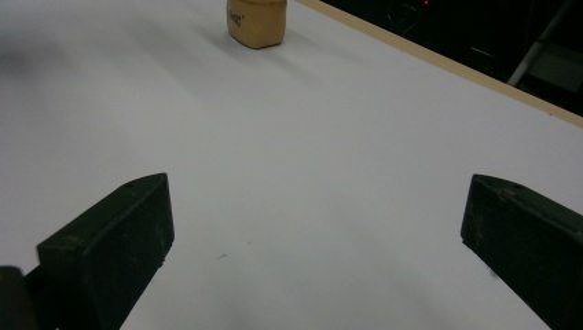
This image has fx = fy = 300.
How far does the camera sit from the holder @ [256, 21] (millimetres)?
365 mm
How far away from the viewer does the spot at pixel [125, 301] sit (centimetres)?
7 cm
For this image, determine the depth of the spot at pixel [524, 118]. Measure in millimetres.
327 mm
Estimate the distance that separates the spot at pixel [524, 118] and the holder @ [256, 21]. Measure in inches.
13 in
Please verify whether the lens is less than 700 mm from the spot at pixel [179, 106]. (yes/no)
yes
